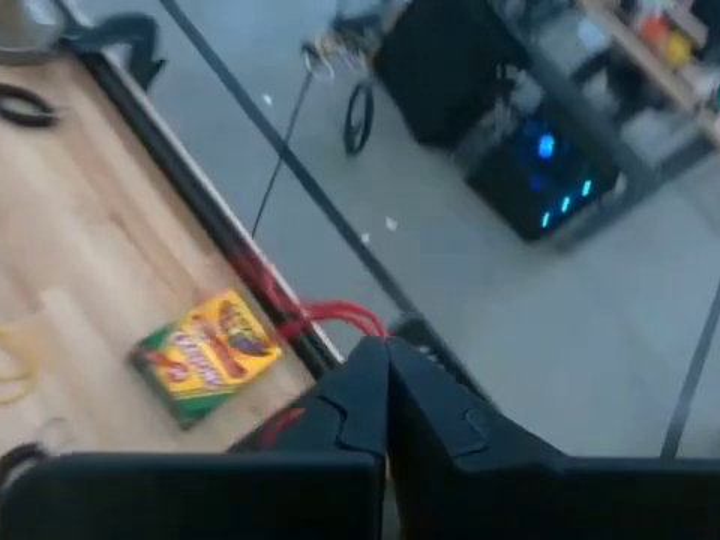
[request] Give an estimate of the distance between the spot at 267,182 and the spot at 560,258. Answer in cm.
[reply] Close to 153.8 cm.
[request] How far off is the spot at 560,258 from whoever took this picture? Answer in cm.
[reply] 244.7 cm or so.
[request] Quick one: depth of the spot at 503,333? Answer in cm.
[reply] Maybe 191.5 cm.
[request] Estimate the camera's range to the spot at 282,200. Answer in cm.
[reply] 169.7 cm or so.
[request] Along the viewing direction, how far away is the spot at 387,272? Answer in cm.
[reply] Its depth is about 177.2 cm.
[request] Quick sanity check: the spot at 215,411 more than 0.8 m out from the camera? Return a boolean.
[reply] False
